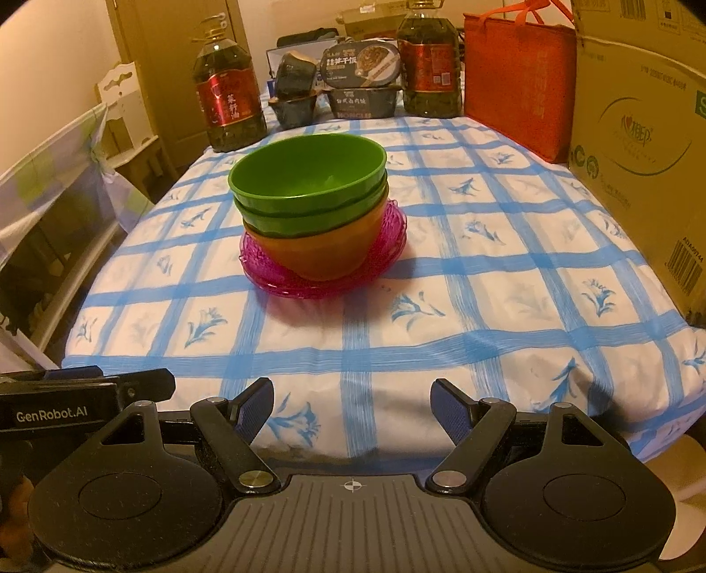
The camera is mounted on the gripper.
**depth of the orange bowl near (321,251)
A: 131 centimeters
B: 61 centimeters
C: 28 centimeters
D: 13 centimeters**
C

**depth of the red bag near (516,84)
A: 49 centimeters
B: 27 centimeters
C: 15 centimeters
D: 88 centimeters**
A

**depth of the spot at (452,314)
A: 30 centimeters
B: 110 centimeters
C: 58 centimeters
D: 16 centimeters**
A

